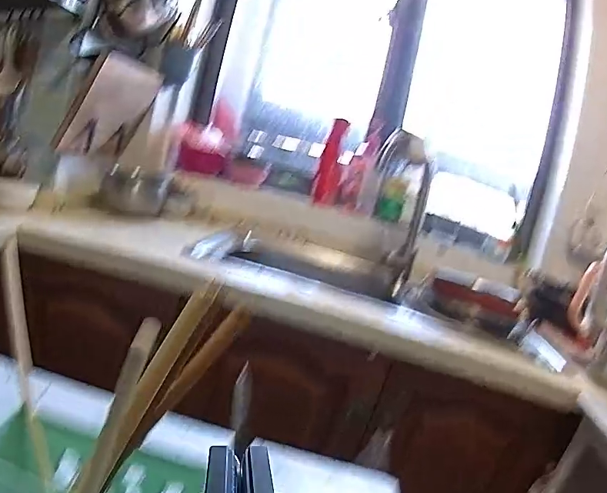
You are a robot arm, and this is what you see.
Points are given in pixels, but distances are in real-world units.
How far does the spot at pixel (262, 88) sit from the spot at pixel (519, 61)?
Around 1095mm.
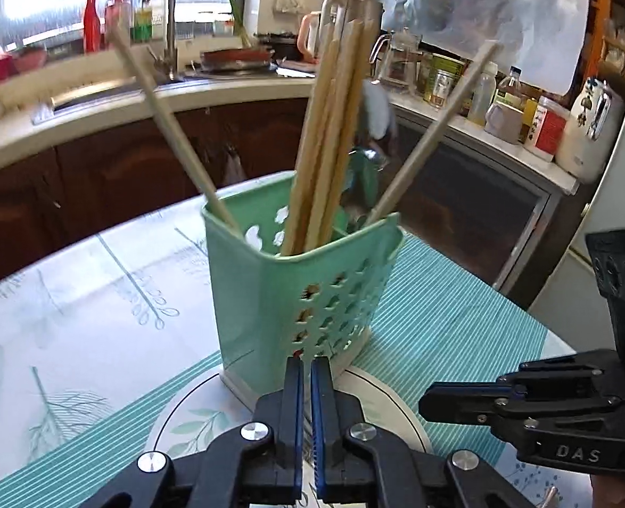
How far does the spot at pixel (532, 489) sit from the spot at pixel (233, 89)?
Around 832mm.
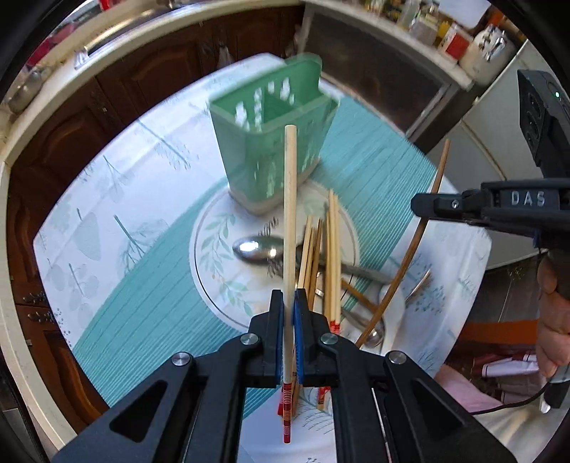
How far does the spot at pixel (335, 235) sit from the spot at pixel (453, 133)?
Around 656mm.
